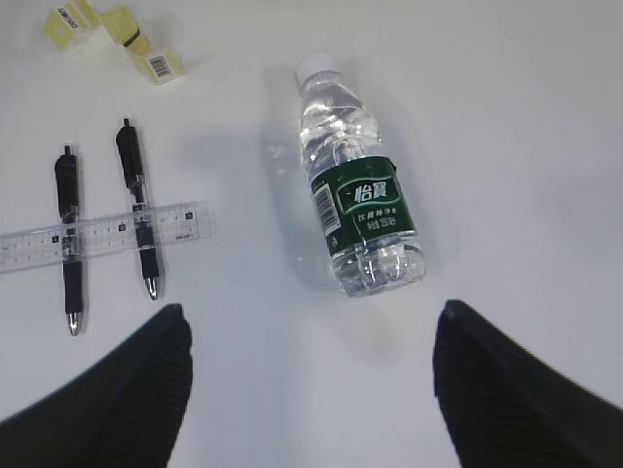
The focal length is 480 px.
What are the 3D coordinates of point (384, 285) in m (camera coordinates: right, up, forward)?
(0.044, -0.043, 0.297)

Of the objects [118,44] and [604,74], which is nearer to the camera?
[604,74]

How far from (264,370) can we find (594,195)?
0.886 feet

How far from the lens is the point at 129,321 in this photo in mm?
347

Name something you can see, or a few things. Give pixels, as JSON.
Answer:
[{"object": "water bottle", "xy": [356, 215]}]

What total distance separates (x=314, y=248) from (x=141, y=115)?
17.9 centimetres

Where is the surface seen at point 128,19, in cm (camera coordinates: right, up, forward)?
(-14.4, 15.3, 37.6)

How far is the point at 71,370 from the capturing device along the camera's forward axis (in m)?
0.340

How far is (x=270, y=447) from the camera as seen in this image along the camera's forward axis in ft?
1.054

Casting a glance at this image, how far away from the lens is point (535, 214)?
0.351 metres

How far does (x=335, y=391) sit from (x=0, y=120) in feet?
1.128

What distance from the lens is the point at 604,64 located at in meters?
0.378

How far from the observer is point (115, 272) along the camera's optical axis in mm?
357

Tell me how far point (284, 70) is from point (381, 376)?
249 millimetres

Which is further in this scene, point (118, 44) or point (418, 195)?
point (118, 44)

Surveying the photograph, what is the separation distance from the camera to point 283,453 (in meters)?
0.320

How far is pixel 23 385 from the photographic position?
340mm

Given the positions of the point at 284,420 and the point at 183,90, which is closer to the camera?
the point at 284,420
